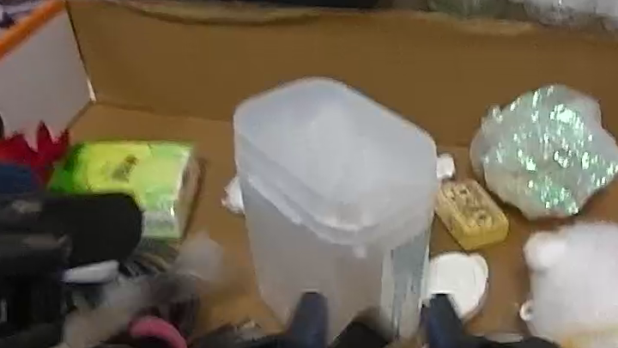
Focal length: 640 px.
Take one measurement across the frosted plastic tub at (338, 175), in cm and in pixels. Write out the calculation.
Physical size: about 6.1 cm
Opposite edges: (243, 200), (432, 210)
Size in the image = sqrt((432 - 243)^2 + (210 - 200)^2) = 189 px
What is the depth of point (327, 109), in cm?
20.7
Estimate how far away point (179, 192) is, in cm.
27.1
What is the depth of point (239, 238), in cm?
27.4
